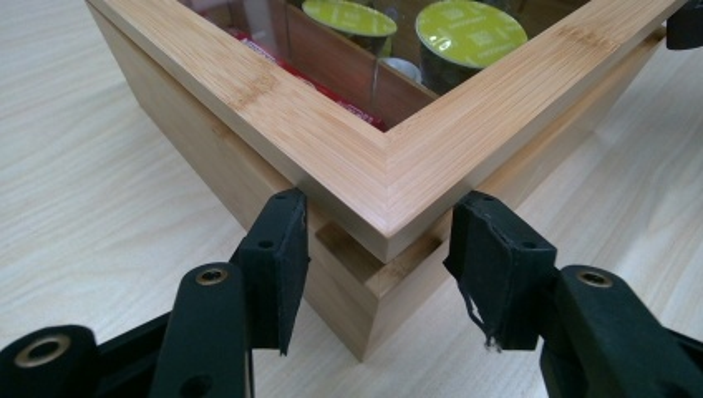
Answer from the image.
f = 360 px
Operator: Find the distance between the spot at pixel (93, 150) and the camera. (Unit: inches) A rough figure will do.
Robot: Close to 9 in.
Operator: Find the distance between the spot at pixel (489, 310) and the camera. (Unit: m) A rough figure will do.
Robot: 0.08 m.
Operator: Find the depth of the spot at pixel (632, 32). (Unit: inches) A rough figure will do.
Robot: Roughly 5 in.
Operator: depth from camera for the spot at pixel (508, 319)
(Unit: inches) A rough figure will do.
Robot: Depth: 3 in.
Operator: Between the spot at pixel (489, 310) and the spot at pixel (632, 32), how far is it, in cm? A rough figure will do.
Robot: ~13 cm
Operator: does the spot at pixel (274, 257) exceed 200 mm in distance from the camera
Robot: No.
